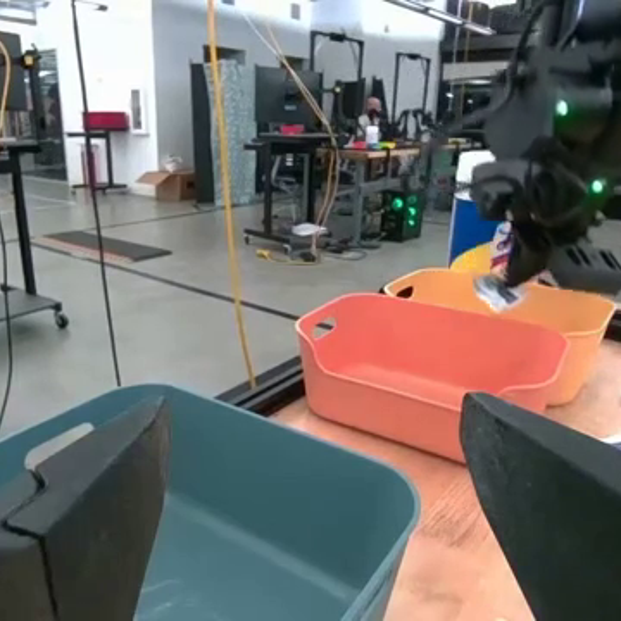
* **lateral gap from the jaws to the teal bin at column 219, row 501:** Left by 0.036 m
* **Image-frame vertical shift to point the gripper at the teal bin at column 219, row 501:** Down
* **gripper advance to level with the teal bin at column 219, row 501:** 0.191 m
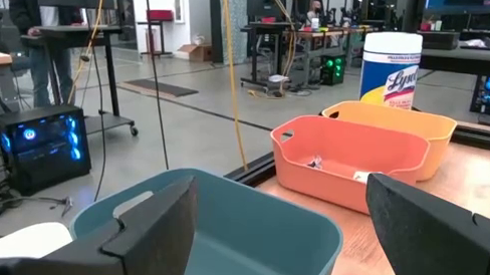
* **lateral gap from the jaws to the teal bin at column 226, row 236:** Left by 0.036 m
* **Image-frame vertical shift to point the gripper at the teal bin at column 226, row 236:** Down
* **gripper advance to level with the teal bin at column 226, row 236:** 0.187 m
